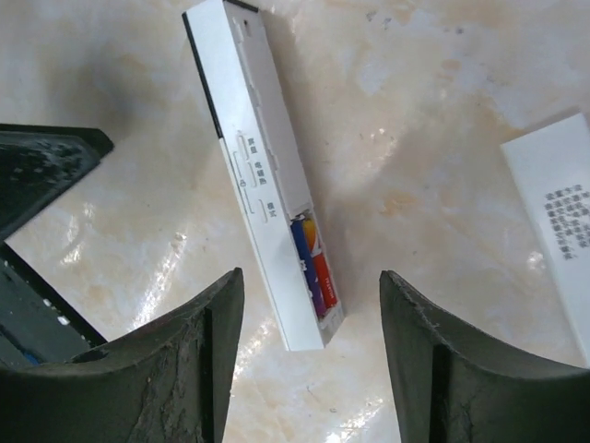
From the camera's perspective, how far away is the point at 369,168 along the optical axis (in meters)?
0.17

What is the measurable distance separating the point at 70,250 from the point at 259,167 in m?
0.18

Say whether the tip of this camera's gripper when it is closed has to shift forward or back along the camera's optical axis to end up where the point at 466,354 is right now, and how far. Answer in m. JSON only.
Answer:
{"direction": "back", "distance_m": 0.075}

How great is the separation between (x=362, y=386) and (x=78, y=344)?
21.4 cm

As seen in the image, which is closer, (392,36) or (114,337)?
(392,36)

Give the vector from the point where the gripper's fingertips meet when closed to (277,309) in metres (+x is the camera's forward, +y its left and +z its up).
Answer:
(0.032, 0.014, -0.018)

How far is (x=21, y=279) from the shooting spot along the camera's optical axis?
308 millimetres

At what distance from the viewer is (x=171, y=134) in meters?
0.21

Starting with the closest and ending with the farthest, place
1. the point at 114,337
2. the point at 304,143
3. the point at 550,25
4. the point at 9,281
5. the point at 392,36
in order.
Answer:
the point at 550,25, the point at 392,36, the point at 304,143, the point at 114,337, the point at 9,281

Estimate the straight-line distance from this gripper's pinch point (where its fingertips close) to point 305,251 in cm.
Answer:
2.7

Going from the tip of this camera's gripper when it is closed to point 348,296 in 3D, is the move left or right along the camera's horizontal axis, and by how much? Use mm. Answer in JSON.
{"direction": "right", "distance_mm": 21}

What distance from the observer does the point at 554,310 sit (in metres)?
0.16

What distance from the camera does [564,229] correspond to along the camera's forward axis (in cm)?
14.7

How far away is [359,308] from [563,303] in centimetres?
8.8

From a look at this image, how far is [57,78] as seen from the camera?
240 mm

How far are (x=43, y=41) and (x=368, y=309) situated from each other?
235mm

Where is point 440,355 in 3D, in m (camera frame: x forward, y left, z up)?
(0.076, -0.028, -0.026)

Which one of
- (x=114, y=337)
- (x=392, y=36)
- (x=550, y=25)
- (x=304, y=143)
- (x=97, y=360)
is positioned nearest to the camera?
(x=97, y=360)

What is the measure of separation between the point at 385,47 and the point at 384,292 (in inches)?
3.83

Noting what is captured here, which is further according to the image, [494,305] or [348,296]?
[348,296]

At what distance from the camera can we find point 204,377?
0.10 meters

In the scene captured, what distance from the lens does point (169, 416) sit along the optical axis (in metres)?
0.07

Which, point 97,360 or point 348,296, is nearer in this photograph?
point 97,360

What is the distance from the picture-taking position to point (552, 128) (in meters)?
0.14

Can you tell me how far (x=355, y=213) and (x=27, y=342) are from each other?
0.962ft

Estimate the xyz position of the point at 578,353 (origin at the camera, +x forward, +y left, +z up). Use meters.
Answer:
(0.156, -0.118, -0.055)

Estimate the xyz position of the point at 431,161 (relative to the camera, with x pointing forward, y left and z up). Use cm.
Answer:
(16.2, -5.7, 2.5)
